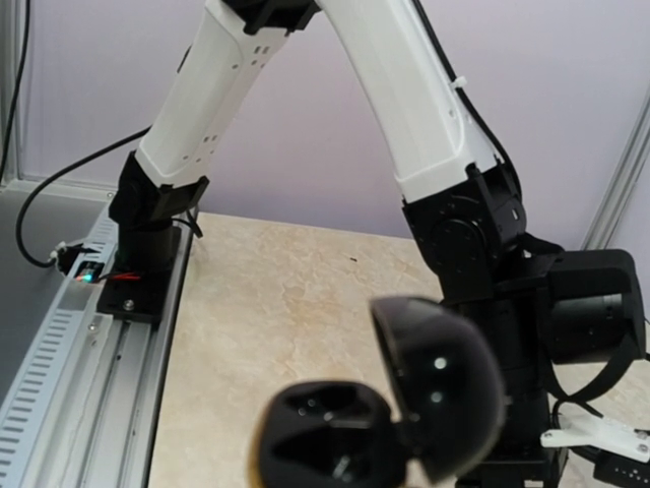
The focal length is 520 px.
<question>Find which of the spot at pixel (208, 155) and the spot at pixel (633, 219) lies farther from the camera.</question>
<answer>the spot at pixel (633, 219)</answer>
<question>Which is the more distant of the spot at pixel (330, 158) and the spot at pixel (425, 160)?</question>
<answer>the spot at pixel (330, 158)</answer>
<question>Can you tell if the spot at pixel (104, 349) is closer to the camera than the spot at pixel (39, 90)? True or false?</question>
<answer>true</answer>
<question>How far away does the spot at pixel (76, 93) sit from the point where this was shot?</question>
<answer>0.697 m</answer>
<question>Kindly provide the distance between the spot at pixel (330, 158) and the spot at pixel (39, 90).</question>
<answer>0.450 m</answer>
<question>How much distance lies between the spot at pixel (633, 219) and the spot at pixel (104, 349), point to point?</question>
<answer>0.876 m</answer>
